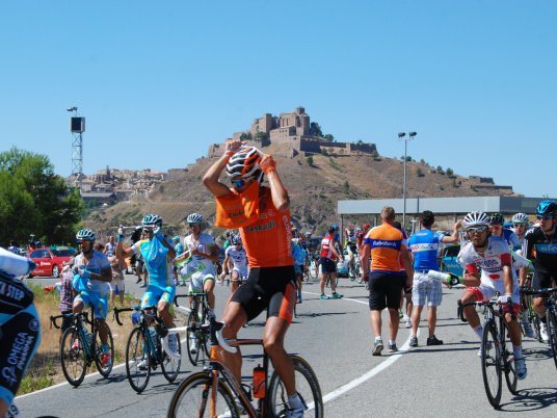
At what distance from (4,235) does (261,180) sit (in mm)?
78563

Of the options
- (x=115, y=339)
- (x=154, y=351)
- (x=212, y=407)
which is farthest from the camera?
(x=115, y=339)

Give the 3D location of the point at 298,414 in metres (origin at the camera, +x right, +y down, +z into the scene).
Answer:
(0.14, 1.45, 5.63)

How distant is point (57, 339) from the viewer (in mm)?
15959

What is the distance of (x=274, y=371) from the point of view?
568cm

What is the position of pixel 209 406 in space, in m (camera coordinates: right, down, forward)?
(-0.43, 1.23, 4.99)

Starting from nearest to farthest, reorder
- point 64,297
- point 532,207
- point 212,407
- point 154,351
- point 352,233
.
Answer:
point 212,407 → point 154,351 → point 64,297 → point 352,233 → point 532,207

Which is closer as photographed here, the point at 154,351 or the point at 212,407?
the point at 212,407

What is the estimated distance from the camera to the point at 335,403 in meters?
8.09

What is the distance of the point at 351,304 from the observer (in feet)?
71.7

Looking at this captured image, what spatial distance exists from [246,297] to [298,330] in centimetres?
1008

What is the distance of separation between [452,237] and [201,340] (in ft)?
19.9

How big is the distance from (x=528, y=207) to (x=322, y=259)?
39.5 metres

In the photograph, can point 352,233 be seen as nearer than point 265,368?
No

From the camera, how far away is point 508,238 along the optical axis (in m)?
12.1

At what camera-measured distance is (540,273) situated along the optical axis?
37.5ft

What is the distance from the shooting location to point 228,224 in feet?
18.9

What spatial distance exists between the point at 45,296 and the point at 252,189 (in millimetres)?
20452

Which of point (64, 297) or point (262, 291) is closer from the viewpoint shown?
point (262, 291)

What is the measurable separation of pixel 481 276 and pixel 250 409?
4550 millimetres

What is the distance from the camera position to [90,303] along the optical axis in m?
11.0

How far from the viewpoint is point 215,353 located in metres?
5.29

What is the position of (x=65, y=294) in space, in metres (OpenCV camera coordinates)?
(-3.35, 1.35, 12.56)
